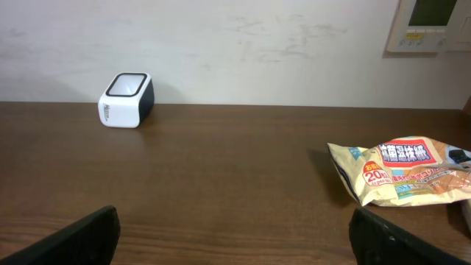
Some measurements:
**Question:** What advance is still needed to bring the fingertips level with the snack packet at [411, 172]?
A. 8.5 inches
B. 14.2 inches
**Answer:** A

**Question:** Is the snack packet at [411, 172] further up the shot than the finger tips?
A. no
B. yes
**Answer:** B

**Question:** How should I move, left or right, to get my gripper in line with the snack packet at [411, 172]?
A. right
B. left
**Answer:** A

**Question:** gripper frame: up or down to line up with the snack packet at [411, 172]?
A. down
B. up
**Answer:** A

